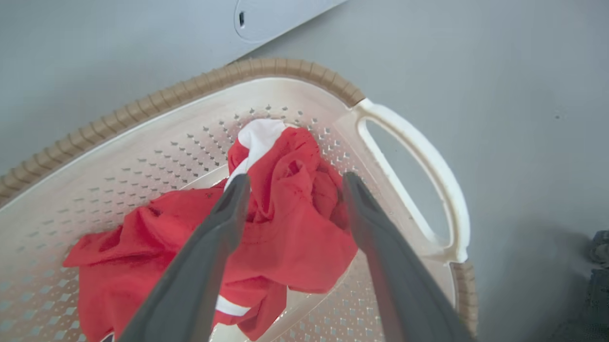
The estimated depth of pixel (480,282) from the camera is 33cm.
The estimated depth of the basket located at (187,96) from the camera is 15cm.
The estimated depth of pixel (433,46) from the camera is 35cm.
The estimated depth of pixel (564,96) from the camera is 37cm.
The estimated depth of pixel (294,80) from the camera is 17cm.
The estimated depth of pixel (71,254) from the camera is 19cm.
